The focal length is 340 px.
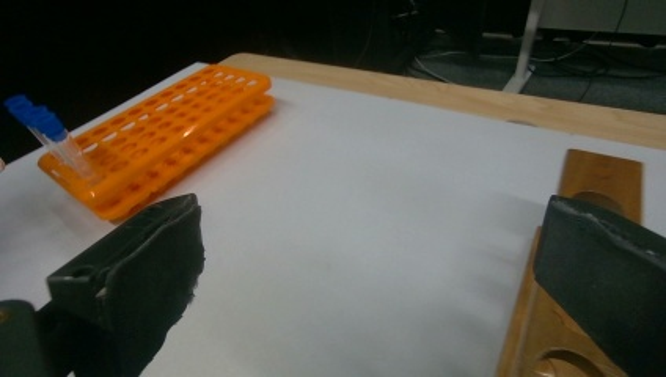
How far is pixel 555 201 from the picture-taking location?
3.23 inches

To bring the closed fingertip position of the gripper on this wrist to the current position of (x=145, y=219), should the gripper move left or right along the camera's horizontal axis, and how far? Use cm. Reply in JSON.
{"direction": "left", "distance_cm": 4.8}

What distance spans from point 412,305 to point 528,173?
0.169 metres

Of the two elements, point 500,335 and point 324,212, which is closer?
point 500,335

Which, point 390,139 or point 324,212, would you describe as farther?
point 390,139

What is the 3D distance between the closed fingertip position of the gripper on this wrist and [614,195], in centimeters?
14.2

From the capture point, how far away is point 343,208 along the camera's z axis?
12.11 inches

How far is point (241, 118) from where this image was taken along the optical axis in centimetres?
41.3

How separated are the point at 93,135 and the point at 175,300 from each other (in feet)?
1.296

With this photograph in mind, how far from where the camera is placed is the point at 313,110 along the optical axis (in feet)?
1.442

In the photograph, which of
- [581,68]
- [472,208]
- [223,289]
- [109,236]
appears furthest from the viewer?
[581,68]

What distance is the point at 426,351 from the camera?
0.685 ft

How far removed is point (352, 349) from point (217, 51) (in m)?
1.428

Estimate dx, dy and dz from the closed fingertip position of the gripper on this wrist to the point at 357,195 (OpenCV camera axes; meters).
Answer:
(0.014, 0.000, 0.204)

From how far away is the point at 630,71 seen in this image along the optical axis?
4.915 ft

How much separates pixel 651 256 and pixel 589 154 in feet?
0.520

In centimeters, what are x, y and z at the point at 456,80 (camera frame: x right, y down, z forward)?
(61.3, -53.0, 168.4)

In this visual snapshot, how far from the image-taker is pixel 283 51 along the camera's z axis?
5.375 feet

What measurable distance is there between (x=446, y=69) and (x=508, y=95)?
1477 millimetres

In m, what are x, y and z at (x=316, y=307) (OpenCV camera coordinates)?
(-0.011, 0.084, 0.241)

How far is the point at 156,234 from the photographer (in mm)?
67

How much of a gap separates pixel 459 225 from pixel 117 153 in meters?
0.334

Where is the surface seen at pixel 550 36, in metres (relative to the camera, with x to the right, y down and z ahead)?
(1.138, -0.789, 1.766)

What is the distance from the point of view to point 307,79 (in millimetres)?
554

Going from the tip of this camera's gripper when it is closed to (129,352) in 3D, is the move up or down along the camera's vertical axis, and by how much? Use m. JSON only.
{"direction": "down", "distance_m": 0.022}

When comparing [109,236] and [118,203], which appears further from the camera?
[118,203]

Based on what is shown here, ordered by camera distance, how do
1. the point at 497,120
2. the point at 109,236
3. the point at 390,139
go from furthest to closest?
the point at 497,120 > the point at 390,139 > the point at 109,236
